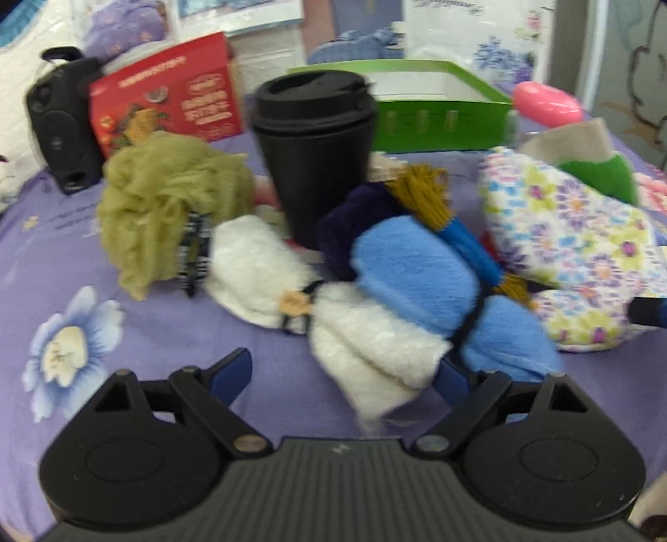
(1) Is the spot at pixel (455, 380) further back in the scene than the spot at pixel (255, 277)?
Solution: no
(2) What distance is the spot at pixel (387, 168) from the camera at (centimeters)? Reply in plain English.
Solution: Along the camera's viewing axis, the spot at pixel (387, 168) is 24.3 cm out.
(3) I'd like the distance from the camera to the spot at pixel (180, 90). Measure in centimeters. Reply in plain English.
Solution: Seen from the camera, the spot at pixel (180, 90) lies at a depth of 32.2 cm.
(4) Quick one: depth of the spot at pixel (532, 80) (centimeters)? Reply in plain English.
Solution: Along the camera's viewing axis, the spot at pixel (532, 80) is 47.0 cm out.
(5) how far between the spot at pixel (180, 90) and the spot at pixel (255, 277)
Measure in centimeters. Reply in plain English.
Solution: The Euclidean distance from the spot at pixel (180, 90) to the spot at pixel (255, 277) measures 33.7 cm.
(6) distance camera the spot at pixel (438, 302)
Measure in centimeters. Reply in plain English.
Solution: From the look of it, the spot at pixel (438, 302) is 14.4 cm from the camera.
